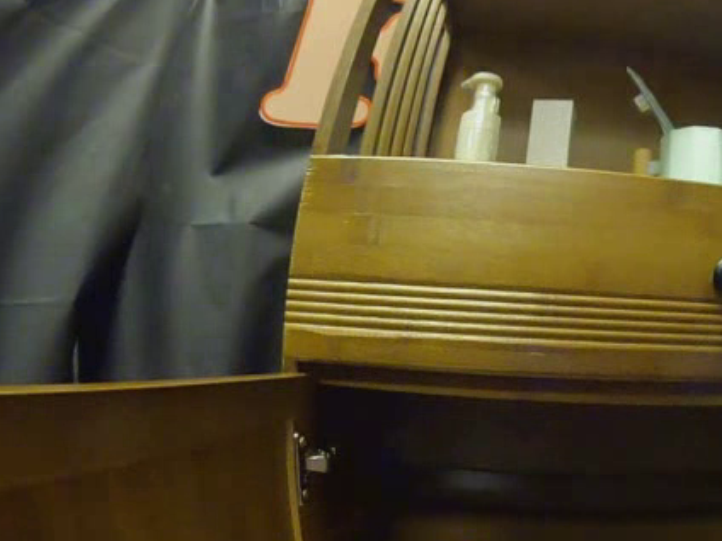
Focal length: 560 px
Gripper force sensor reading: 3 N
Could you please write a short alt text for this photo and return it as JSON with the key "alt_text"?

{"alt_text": "A brown wooden cabinet with one door open, a pump bottle and other small items on top, and a dark curtain-like sheet to the left."}

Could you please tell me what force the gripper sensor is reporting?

3 N

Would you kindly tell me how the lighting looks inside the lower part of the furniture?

Very dim and shadowy

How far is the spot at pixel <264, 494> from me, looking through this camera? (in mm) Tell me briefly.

Maybe 305 mm.

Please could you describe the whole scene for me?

A brown wooden cabinet fills the right side of the view, with its lower door swung open to show a dark interior. A pale pump bottle, a light box-shaped item and a pale green container stand on its upper surface. To the left hangs a wrinkled dark sheet with part of a pale, red-edged design on it.

